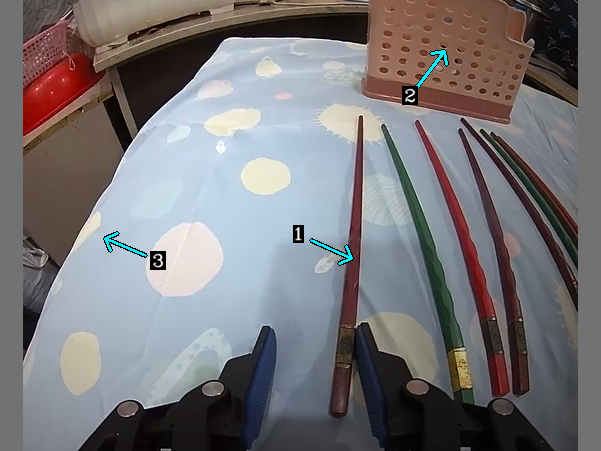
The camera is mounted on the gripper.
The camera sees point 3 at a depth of 0.166 m.
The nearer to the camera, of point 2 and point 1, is point 1.
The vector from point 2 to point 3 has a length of 0.338 m.
